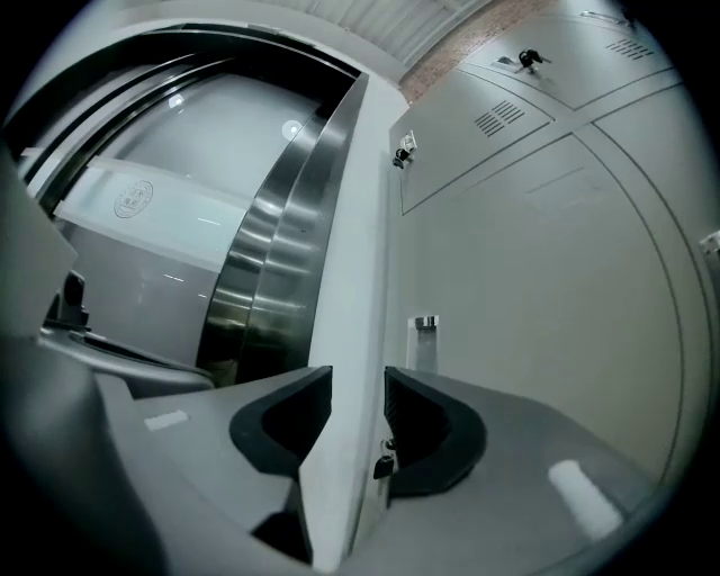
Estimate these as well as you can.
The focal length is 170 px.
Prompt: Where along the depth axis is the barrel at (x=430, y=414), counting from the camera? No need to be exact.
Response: I can't spot any barrel.

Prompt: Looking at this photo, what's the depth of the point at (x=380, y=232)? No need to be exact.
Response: The depth is 32 centimeters.

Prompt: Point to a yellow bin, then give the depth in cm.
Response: I can't see the yellow bin here.

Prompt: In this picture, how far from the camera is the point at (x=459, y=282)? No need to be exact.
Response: Roughly 16 centimeters from the viewpoint.

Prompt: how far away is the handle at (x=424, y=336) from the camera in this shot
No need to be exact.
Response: About 18 centimeters.

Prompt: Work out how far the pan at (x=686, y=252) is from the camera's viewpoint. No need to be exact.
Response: I can't answer that: there isn't a pan in the photo.

